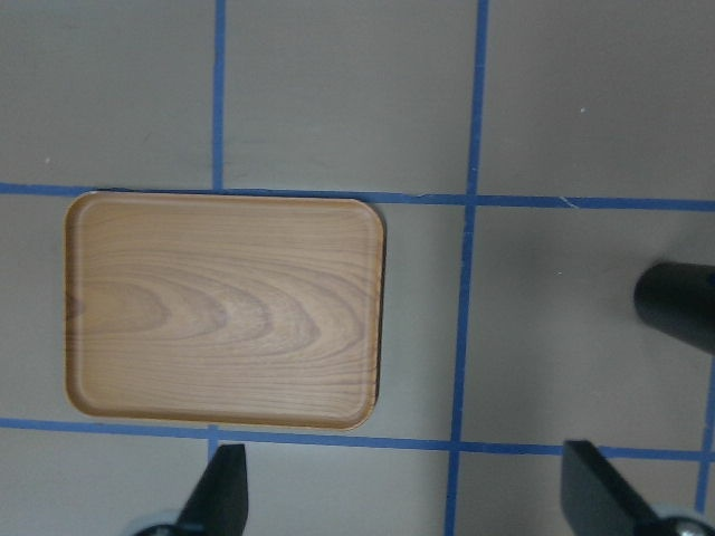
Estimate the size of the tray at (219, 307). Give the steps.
Real span ≈ 31.4 cm
Opposite edges: (65, 304), (379, 315)
Apparent span = √((379 - 65)² + (315 - 304)²) = 314 px
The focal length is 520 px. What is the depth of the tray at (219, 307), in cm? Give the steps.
Depth = focal length · real span / apparent span = 520 · 31.4 / 314 = 52.0 cm
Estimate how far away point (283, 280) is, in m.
0.51
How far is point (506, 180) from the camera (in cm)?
48.9
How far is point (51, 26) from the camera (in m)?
0.50
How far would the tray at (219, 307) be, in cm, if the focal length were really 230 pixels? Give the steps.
Depth = focal length · real span / apparent span = 230 · 31.4 / 314 = 23.0 cm
